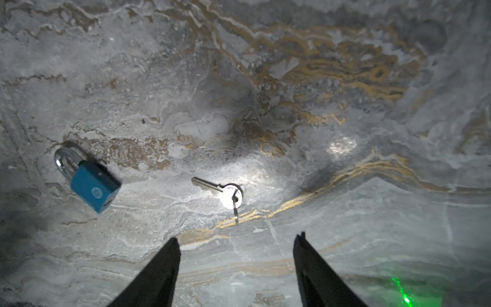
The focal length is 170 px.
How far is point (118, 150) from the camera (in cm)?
14.7
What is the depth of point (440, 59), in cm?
8.0
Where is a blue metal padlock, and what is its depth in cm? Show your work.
Location: (92, 184)
Opposite edges: (54, 153), (111, 201)
Size in the image = √((111 - 54)² + (201 - 153)²) = 75 px
True size ≈ 6.6 cm
Depth = focal length · true size / size in the image = 170 · 6.6 / 75 = 15.0 cm
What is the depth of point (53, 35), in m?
0.125
